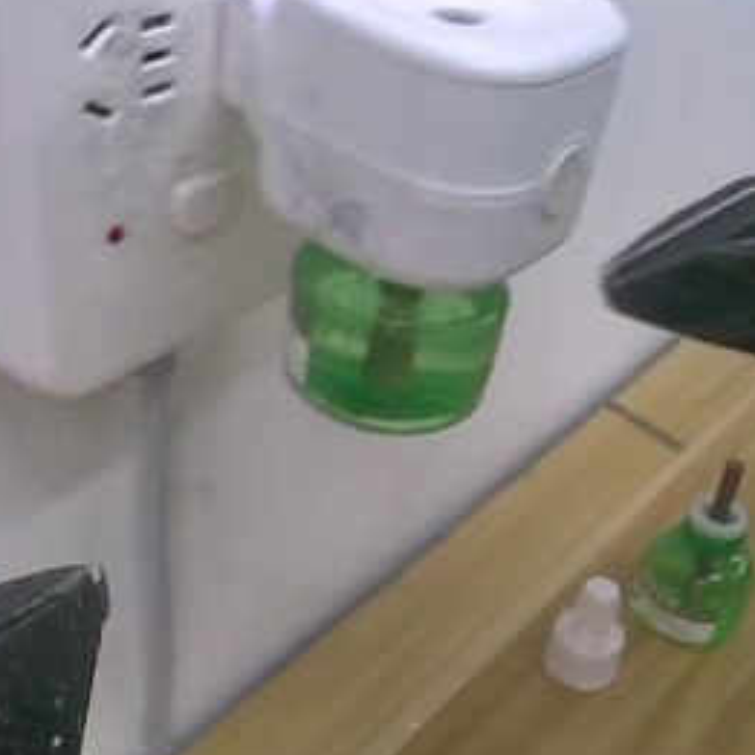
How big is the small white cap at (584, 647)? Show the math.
Actual span: about 4.0 cm
Endpoints: (584, 585), (584, 689)
Span in the image = 689 - 585 = 104 px
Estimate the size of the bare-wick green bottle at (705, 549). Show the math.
Actual span: about 7.3 cm
Endpoints: (676, 639), (735, 461)
Span in the image = sqrt((735 - 676)^2 + (639 - 461)^2) = 188 px
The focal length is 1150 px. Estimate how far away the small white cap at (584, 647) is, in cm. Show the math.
Distance = focal length * actual span / span in the image = 1150 * 4.0 / 104 = 44.2 cm
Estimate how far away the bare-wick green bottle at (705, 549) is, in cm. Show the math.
Distance = focal length * actual span / span in the image = 1150 * 7.3 / 188 = 44.7 cm
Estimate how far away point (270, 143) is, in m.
0.203
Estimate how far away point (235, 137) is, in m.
0.223
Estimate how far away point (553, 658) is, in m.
0.425
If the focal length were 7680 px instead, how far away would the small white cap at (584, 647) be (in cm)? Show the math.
Distance = focal length * actual span / span in the image = 7680 * 4.0 / 104 = 295.4 cm
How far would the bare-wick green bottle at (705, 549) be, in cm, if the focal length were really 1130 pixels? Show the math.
Distance = focal length * actual span / span in the image = 1130 * 7.3 / 188 = 43.9 cm
